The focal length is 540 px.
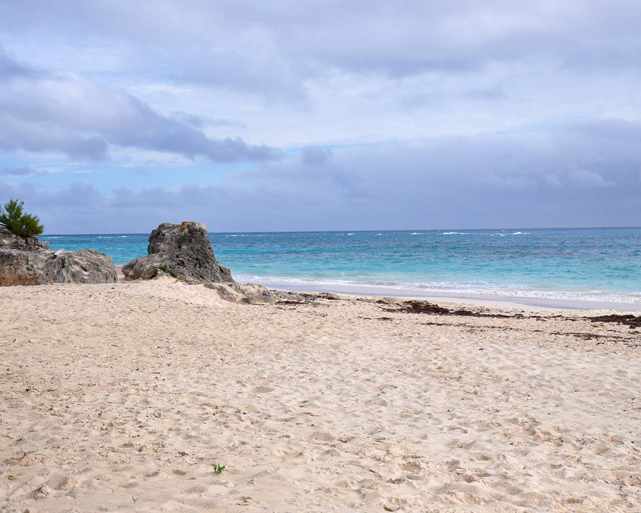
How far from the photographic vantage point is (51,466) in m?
4.18

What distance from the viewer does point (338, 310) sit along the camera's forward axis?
51.0 feet

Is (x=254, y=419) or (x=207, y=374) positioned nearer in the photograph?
(x=254, y=419)

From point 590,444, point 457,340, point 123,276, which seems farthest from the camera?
point 123,276

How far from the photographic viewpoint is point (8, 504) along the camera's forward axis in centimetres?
345

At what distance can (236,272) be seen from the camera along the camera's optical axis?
3741 cm

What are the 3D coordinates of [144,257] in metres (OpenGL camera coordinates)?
(-6.00, -0.04, -18.67)

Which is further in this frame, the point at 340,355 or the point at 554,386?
the point at 340,355

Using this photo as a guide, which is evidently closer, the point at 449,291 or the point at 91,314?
the point at 91,314

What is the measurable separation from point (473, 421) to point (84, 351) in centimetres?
618

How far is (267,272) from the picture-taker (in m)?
36.9

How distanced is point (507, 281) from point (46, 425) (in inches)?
982

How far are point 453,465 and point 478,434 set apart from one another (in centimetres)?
106

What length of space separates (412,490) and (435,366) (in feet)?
15.3

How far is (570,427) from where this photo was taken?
5874 mm

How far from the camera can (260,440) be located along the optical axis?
5.06 metres

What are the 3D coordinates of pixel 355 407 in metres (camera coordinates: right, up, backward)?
(0.41, -1.79, -6.44)

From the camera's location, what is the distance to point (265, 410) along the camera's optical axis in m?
6.10

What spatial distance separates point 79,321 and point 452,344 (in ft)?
24.1

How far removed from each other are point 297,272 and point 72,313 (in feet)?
80.7

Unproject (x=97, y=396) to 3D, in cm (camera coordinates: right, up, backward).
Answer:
(-261, -165, -641)

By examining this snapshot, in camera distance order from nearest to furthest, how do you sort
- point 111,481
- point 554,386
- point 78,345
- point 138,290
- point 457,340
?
point 111,481 → point 554,386 → point 78,345 → point 457,340 → point 138,290

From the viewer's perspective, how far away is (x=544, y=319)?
15091 mm
